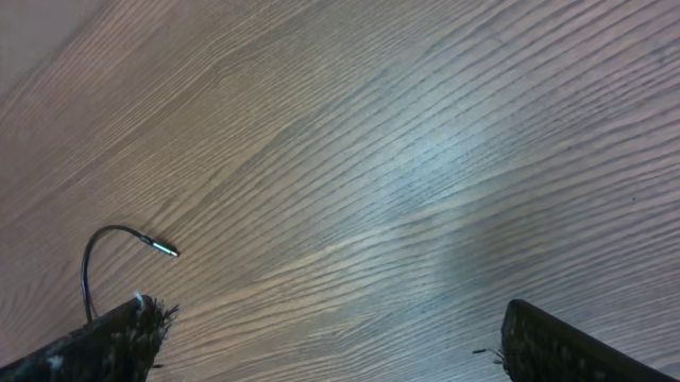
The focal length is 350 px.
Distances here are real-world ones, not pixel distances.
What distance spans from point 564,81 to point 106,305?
521 millimetres

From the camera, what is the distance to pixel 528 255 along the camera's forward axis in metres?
0.263

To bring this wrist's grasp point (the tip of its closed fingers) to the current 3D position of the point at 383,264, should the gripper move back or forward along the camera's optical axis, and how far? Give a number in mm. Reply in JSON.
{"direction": "forward", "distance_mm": 205}

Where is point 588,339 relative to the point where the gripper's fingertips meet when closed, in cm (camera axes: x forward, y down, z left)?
(-2.6, -0.5, -5.1)

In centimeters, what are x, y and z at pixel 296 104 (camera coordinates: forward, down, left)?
(32.7, -8.1, 3.8)

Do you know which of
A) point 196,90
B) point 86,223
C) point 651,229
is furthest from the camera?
point 86,223

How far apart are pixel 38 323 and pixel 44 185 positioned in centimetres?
18.3

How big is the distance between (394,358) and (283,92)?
0.861ft

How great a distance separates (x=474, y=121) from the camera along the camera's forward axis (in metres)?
0.276

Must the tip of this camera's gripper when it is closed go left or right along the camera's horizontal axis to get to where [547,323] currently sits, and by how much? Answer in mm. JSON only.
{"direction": "right", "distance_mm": 47}

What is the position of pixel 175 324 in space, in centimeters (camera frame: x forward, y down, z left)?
(37.5, 14.8, 17.7)

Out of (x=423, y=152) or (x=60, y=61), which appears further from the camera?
(x=60, y=61)

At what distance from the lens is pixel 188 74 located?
0.370 m

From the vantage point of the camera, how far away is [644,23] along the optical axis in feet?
0.783

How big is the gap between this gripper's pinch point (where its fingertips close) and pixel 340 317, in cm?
23.3

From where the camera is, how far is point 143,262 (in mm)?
390

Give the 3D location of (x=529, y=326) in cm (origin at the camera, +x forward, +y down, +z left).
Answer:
(8.2, 3.3, -4.6)

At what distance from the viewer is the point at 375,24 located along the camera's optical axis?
30.2 centimetres

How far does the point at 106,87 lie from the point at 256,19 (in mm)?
213

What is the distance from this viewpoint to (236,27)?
35.0 centimetres

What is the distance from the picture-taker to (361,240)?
30.6 cm

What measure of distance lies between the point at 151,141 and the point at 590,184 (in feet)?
1.381

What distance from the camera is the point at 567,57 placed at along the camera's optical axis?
25.4 cm

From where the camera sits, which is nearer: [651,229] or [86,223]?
[651,229]

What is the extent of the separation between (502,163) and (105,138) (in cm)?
43.4

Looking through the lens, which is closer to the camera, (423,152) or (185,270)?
(423,152)

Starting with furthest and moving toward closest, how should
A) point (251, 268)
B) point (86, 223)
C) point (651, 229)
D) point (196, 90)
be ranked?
point (86, 223) → point (196, 90) → point (251, 268) → point (651, 229)
